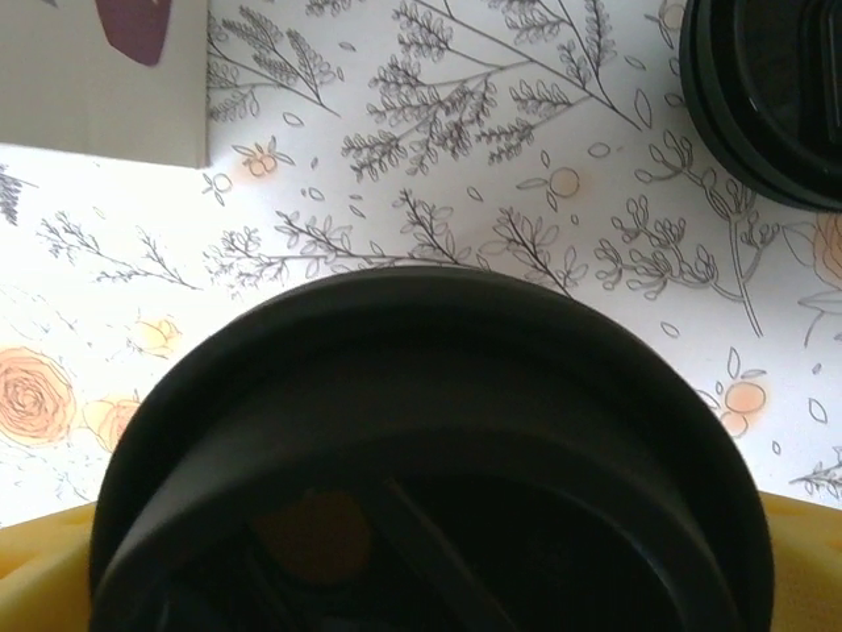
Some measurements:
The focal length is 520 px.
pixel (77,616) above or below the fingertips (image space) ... below
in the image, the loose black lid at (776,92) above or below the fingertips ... above
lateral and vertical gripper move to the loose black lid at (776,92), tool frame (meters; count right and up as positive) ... [0.09, 0.07]
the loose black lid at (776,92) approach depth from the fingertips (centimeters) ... 8
